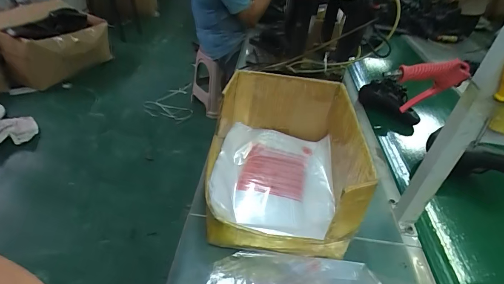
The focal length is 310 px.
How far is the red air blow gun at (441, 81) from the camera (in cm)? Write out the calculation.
Edge pixels: (398, 108), (470, 74)
Actual span ≈ 15.3 cm
Apparent span = √((470 - 398)² + (108 - 74)²) = 80 px
Distance from the camera = focal length × actual span / apparent span = 310 × 15.3 / 80 = 59.3 cm
